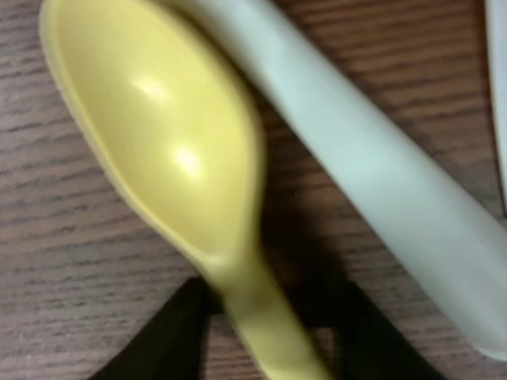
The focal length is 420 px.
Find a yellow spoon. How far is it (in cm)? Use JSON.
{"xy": [159, 103], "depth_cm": 7.9}
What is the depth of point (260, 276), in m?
0.090
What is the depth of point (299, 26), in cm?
8.5
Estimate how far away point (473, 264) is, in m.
0.091
